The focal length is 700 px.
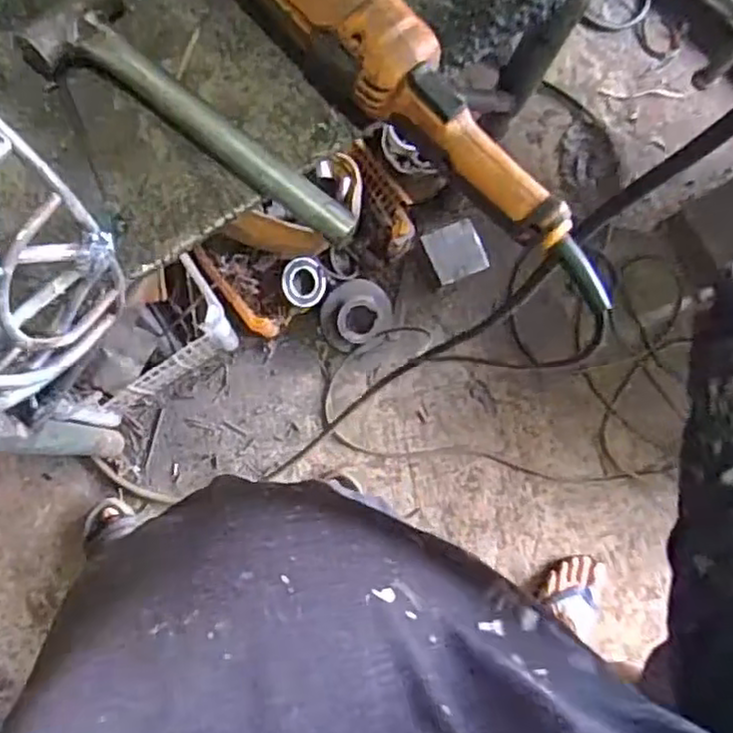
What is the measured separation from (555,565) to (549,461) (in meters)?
0.189

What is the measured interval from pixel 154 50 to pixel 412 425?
0.957 meters

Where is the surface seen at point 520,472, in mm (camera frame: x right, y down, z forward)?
(284, 198, 1339)

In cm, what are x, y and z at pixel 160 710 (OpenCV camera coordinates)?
(-7.4, 12.2, 24.8)

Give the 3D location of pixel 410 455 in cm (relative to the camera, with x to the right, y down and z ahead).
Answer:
(7.8, 16.6, 131.8)

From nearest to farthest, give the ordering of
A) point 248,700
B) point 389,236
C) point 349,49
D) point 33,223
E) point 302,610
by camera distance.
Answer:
point 33,223
point 248,700
point 302,610
point 349,49
point 389,236

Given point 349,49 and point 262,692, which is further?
point 349,49

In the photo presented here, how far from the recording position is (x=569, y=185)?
4.570 ft

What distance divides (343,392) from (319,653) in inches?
40.89

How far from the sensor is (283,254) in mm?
1227

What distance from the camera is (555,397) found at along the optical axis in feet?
4.397

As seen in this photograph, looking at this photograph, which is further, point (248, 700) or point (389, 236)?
point (389, 236)

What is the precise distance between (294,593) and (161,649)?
0.057 m

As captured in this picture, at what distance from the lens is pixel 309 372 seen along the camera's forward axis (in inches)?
51.60

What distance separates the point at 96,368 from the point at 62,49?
2.523 feet

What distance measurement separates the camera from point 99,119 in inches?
17.49

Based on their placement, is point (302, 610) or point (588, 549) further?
point (588, 549)

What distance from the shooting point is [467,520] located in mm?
1319

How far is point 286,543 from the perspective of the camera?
0.322 m

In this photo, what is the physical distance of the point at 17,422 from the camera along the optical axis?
2.559 feet

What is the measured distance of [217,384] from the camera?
1298 mm

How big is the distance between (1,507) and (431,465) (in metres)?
0.798

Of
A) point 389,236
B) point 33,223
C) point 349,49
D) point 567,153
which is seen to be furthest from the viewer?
point 567,153
